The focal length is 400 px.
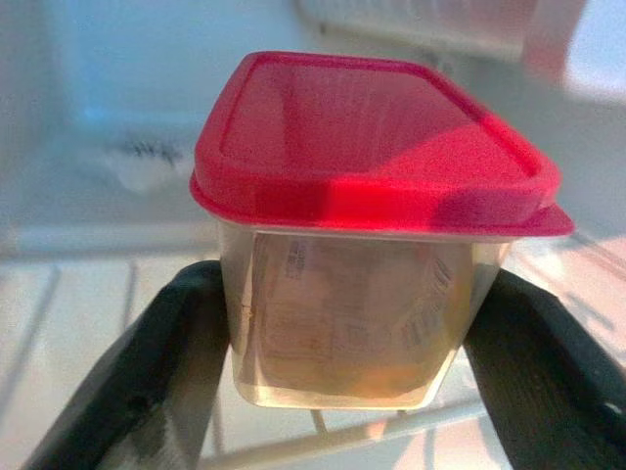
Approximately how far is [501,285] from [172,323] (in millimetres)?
65

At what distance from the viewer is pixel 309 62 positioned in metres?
0.12

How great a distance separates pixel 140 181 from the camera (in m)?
0.25

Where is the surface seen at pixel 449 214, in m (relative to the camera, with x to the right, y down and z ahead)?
(0.021, -0.003, 0.062)

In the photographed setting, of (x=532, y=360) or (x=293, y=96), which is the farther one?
(x=293, y=96)

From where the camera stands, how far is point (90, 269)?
0.18m

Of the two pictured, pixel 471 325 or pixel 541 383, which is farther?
pixel 471 325

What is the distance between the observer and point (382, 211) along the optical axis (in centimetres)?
6.1

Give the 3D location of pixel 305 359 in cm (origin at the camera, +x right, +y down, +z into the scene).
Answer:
(-0.2, 3.1, 9.9)

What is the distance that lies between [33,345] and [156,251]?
70mm

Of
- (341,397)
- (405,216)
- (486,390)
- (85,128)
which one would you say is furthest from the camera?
(85,128)

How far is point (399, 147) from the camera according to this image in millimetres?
77

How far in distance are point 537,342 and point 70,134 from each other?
305 mm

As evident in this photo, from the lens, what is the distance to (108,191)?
23.4cm

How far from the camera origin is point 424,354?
0.315 feet

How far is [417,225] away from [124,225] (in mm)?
191

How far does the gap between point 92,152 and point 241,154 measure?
0.24m

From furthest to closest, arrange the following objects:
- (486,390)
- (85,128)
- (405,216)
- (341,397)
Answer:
1. (85,128)
2. (341,397)
3. (486,390)
4. (405,216)

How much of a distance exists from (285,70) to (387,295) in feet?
0.24

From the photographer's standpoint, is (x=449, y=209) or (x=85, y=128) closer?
(x=449, y=209)

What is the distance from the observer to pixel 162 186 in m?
0.25

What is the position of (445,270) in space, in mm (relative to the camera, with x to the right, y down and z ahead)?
(26, 7, 79)

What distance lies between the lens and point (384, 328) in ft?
0.30
